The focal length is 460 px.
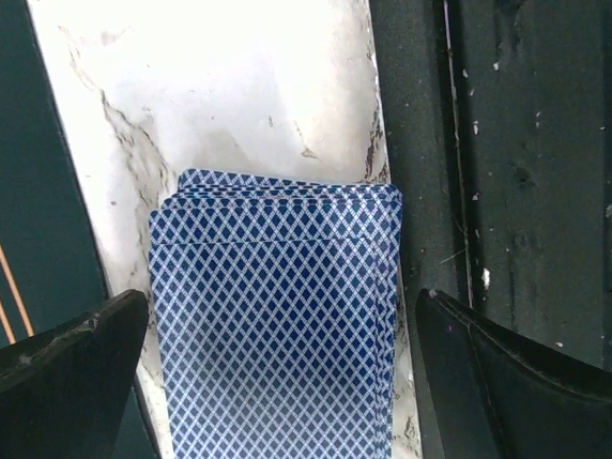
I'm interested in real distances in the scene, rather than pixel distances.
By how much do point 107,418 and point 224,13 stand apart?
114mm

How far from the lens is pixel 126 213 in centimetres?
14.8

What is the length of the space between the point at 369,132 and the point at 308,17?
3.7 centimetres

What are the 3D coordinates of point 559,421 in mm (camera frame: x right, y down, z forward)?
(39, 30, 70)

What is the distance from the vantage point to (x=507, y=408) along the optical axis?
87 millimetres

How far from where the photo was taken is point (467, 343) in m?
0.106

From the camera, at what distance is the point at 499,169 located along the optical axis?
14.2cm

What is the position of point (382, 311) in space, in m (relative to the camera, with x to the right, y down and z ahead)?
(0.022, 0.024, 0.133)

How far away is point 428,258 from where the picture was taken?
0.150 metres

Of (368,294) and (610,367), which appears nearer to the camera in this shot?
(368,294)

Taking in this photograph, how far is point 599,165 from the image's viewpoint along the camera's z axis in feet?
0.462

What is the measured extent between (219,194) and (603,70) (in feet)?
0.381

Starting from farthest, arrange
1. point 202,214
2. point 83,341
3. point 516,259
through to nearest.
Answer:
point 516,259
point 202,214
point 83,341

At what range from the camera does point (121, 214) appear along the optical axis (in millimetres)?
148

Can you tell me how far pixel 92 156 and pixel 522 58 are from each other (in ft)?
0.432

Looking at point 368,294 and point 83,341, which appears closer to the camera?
point 83,341

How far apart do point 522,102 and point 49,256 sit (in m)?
0.155

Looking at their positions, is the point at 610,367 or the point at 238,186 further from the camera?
the point at 610,367

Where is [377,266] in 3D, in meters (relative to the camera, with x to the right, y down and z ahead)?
(0.020, 0.010, 0.129)

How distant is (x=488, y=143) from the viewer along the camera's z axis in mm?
141

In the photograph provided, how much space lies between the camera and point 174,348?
0.137m

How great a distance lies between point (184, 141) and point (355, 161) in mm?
52

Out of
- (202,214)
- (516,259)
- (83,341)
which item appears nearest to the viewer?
(83,341)
